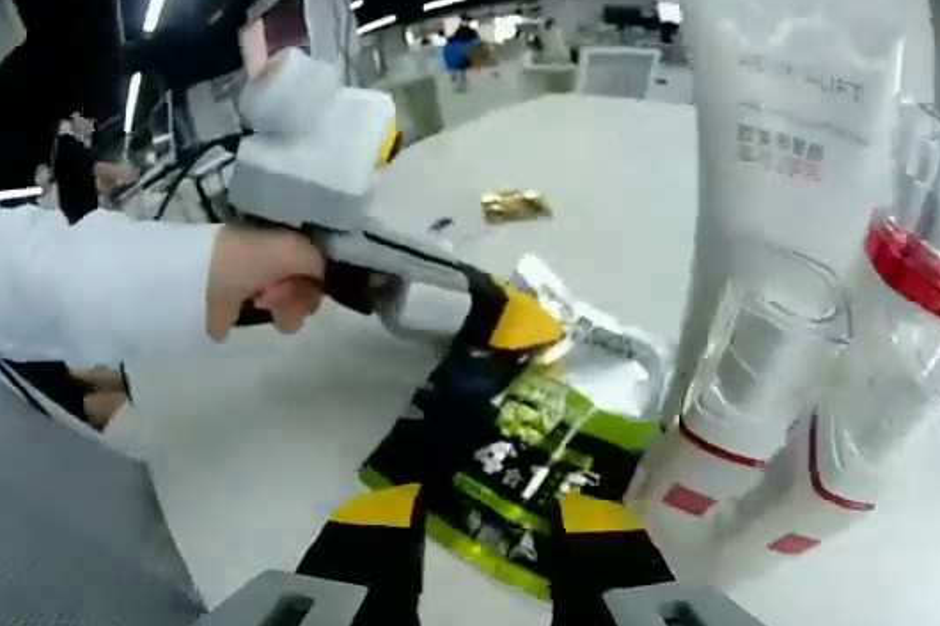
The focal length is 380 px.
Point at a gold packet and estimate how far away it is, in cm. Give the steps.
Position in the image: (506, 204)
Endpoints: (483, 208), (545, 201)
Apparent size = √((545 - 483)² + (208 - 201)²) = 62 px
Physical size ≈ 6.4 cm
Depth = focal length · physical size / apparent size = 380 · 6.4 / 62 = 39.2 cm
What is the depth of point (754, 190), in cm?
6.6
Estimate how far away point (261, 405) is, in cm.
21.5
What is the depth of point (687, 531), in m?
0.12
